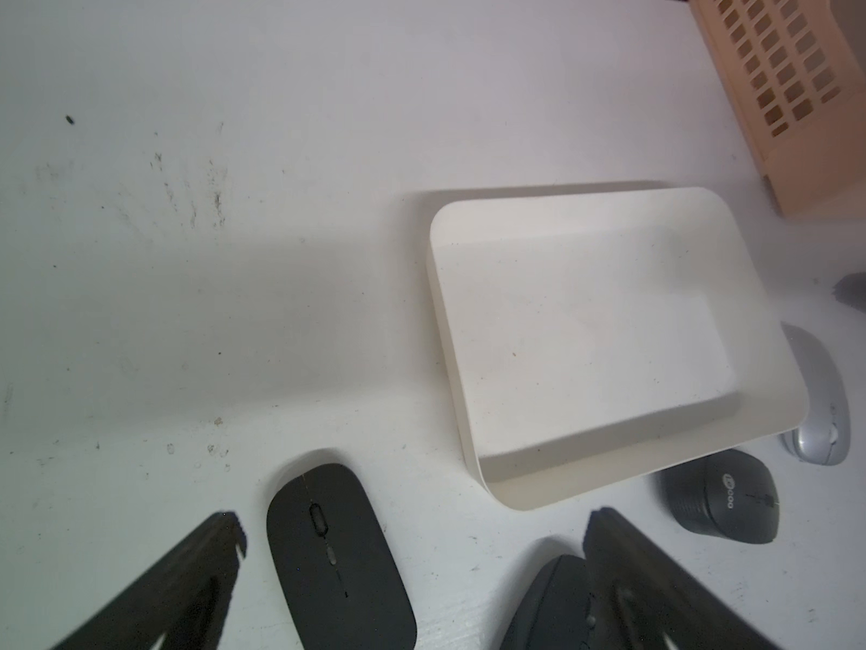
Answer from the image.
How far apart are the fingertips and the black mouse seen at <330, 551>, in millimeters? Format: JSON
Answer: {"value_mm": 128}
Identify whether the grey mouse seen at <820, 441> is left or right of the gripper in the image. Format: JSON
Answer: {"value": "right"}
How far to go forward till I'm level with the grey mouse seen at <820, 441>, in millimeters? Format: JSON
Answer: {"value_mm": 161}
